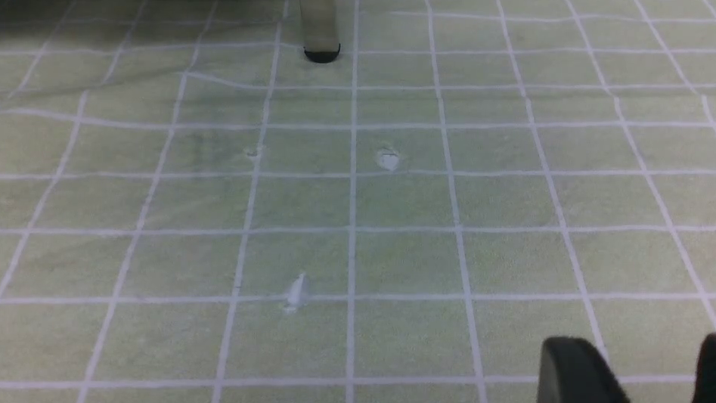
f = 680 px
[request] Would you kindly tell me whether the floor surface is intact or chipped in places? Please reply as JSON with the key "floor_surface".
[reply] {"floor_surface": "chipped in places"}
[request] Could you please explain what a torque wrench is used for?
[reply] A torque wrench is used to tighten bolts or nuts to a specific torque.
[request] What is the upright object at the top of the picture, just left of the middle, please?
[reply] A leg with a dark foot
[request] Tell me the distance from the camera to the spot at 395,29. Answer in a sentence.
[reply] It's about 39.7cm away.
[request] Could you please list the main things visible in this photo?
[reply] Tiled floor, furniture leg, dark gripper fingers
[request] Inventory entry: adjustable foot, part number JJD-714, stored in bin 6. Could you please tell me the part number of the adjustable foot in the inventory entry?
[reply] The part number of the adjustable foot is JJD-714.
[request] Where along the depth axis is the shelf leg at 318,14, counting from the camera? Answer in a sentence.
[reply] The shelf leg at 318,14 sits about 36.2cm away.
